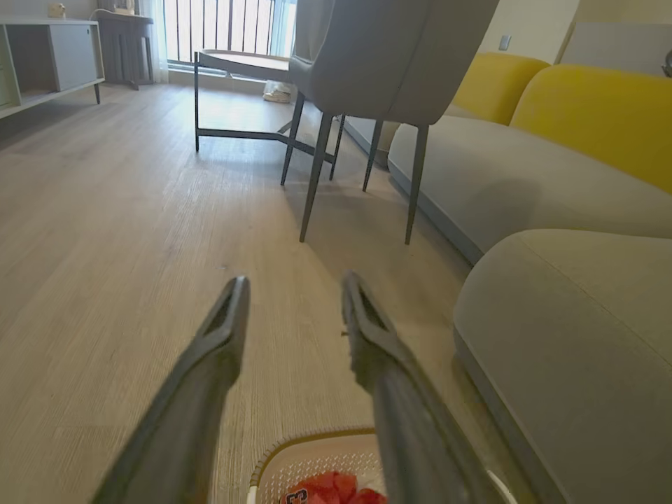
> Determine whether the surface at (175, 231) is located at a distance greater than 510 millimetres from the camera.
Yes.
> Determine whether the surface at (521, 164) is located at a distance greater than 2600 millimetres from the camera.
No.
> Determine whether the surface at (570, 463) is located at a distance greater than 700 millimetres from the camera.
No.
> Determine whether the surface at (436, 55) is located at a distance greater than 700 millimetres from the camera.
Yes.
> Determine whether the surface at (538, 442) is located at a distance greater than 410 millimetres from the camera.
Yes.
